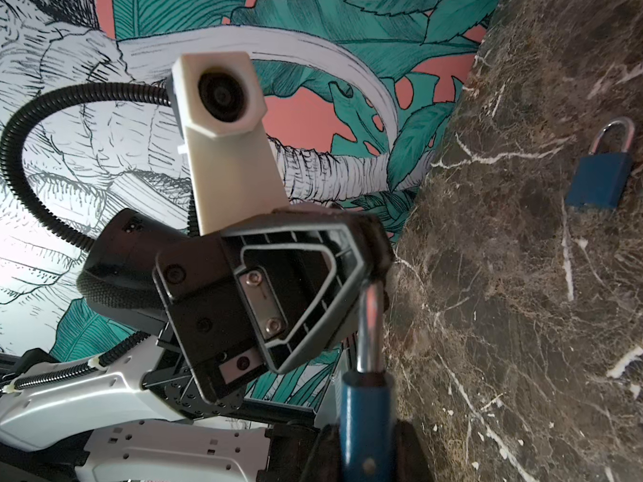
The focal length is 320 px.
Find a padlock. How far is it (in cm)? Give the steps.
Pixel: (597, 185)
Edges: (585, 156), (629, 174)
Apparent size = sqrt((629 - 585)^2 + (174 - 156)^2) = 48 px
Actual size ≈ 3.2 cm
Distance from the camera = focal length * actual size / apparent size = 320 * 3.2 / 48 = 21.3 cm
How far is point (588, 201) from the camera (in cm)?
23.4
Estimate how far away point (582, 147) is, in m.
0.268
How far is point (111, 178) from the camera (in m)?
0.546
